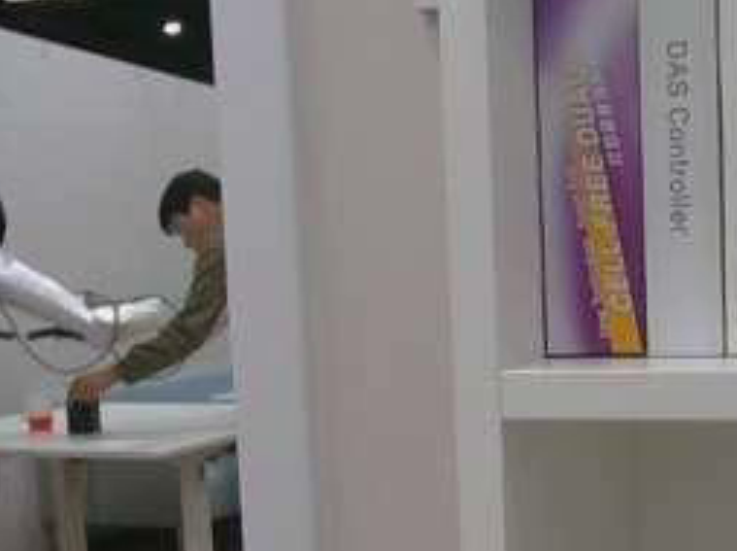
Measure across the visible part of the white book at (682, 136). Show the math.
Real span ≈ 3.0 cm
Endpoints: (641, 138), (717, 136)
Span in pixels = √((717 - 641)² + (138 - 136)²) = 76 px
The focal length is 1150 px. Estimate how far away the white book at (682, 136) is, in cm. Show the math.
Depth = focal length × real span / span in pixels = 1150 × 3.0 / 76 = 45.4 cm
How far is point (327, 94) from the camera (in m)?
0.698
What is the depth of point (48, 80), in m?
4.775
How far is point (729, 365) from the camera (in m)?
0.426
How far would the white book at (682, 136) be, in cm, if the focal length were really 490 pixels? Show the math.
Depth = focal length × real span / span in pixels = 490 × 3.0 / 76 = 19.3 cm
